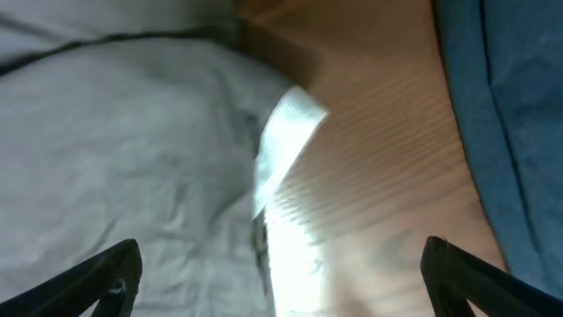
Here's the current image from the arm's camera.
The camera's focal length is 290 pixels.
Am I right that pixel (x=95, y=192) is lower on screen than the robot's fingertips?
no

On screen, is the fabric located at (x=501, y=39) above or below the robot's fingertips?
above

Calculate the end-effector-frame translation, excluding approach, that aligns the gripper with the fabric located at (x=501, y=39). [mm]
136 to the right / 65 up

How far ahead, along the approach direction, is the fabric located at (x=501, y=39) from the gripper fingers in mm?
117

